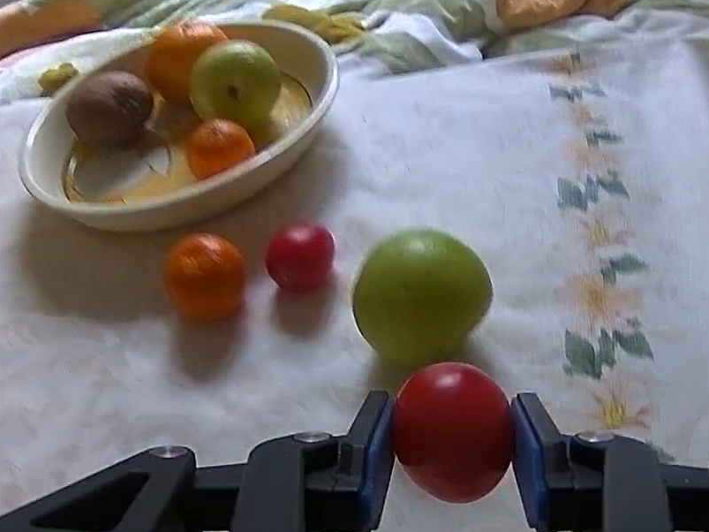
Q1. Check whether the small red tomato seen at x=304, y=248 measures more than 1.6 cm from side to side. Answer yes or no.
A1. Yes

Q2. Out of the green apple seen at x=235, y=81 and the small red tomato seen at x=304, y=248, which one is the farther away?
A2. The green apple

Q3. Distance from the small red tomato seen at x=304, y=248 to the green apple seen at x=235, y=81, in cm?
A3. 12.1 cm

